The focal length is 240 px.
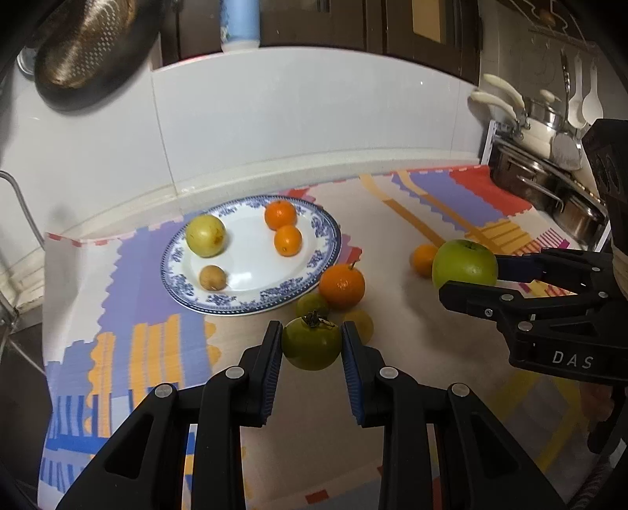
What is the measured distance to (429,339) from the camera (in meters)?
0.186

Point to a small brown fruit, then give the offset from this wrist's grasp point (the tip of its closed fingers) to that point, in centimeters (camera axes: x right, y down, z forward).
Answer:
(212, 277), offset (-9.5, -2.4, 9.0)

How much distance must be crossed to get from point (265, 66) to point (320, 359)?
0.361 metres

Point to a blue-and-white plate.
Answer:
(314,275)

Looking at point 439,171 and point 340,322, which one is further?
point 439,171

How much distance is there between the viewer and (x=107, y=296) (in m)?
0.227

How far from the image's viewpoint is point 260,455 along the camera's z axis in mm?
123

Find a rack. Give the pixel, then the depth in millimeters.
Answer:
[487, 142], 435 millimeters

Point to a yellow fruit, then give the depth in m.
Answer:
[205,235], 0.245 m

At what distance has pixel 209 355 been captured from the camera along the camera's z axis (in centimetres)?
18.1

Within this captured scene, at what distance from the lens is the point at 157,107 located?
0.745ft

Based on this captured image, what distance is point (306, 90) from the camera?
29.4cm

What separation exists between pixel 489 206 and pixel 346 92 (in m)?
0.344

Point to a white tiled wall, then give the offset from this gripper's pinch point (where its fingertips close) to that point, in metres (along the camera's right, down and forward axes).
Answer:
[274,126], offset (-0.055, -0.247, 0.187)

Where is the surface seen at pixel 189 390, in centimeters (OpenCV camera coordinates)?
(-4.3, 4.4, 6.9)

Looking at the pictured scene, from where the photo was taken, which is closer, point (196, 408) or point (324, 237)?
point (196, 408)

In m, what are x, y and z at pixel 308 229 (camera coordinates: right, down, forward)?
(-0.003, -0.046, 0.299)

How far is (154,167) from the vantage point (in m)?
0.283

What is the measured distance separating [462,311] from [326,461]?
12.9 cm

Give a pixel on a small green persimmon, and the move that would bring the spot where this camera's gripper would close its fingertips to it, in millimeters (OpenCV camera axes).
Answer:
(311, 344), offset (1, -1, -31)

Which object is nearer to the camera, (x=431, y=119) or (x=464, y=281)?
(x=464, y=281)

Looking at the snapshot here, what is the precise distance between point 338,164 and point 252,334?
1.026ft

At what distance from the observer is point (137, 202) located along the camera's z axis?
30.0cm
